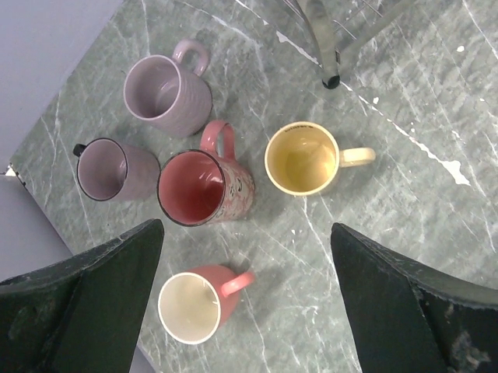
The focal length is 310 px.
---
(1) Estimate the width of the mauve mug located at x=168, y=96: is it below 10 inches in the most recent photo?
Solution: Yes
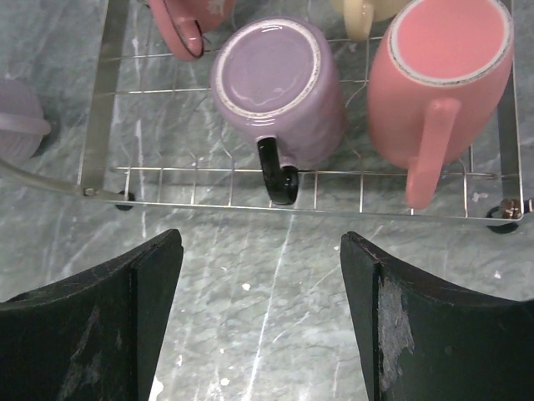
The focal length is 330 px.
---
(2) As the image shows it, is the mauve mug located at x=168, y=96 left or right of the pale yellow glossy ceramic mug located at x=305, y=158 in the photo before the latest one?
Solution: Left
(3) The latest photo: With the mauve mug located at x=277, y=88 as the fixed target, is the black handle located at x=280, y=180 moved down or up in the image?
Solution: Up
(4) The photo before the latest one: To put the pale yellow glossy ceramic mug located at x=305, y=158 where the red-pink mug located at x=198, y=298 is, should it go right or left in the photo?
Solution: Left
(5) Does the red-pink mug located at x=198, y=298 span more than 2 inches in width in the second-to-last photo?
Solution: Yes
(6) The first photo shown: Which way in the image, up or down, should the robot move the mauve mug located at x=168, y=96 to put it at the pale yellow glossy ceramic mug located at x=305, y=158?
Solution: Down
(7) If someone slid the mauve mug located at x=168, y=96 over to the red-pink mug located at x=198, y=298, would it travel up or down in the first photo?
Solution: Down
